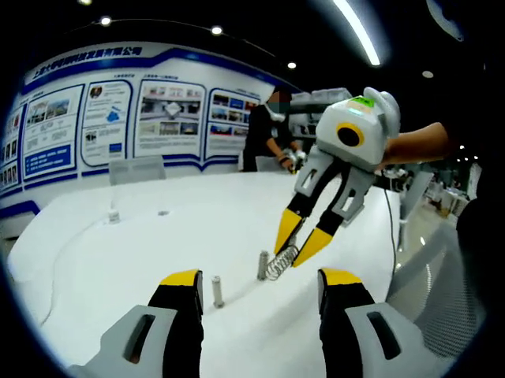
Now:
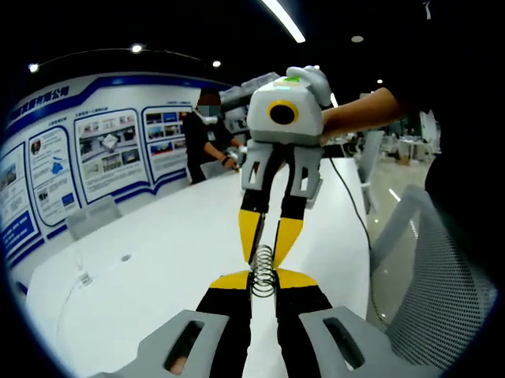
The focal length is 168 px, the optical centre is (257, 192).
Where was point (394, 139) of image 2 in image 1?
[440, 188]
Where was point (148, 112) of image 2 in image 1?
[217, 93]
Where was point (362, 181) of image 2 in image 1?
[401, 217]
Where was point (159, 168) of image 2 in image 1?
[214, 147]
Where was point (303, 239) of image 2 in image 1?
[337, 247]
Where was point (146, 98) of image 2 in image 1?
[217, 80]
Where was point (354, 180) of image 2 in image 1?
[395, 213]
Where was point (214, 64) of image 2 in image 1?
[289, 65]
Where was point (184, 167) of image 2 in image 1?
[237, 154]
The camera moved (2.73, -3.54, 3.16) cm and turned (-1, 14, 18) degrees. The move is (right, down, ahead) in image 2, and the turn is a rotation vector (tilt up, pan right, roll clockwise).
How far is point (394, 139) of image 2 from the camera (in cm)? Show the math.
Match in image 1: (440, 188)
Lens distortion: too large to triangulate
Depth by eye ≈ 382.2 cm
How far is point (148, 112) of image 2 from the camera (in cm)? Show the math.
Match in image 1: (217, 93)
Lens distortion: too large to triangulate
Depth by eye ≈ 178.7 cm
